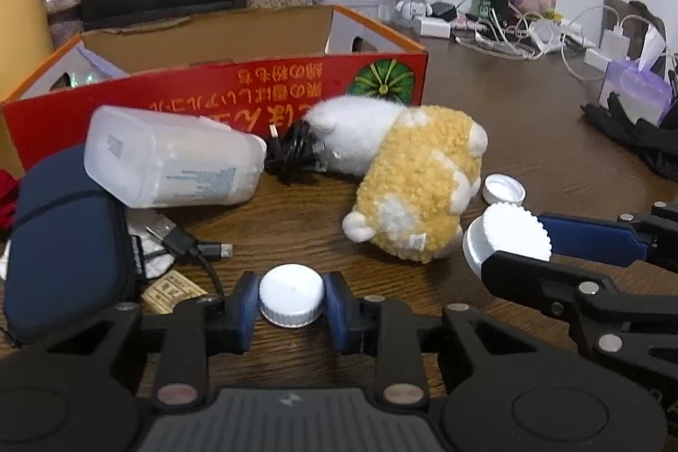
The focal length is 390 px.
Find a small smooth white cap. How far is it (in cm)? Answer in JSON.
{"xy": [291, 301], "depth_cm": 14.5}
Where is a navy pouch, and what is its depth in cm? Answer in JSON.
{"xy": [66, 247], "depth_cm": 15.7}
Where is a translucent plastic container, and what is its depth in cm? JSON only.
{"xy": [172, 164], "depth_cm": 17.6}
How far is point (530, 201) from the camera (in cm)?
23.6
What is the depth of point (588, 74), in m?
0.529
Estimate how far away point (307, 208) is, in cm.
23.3
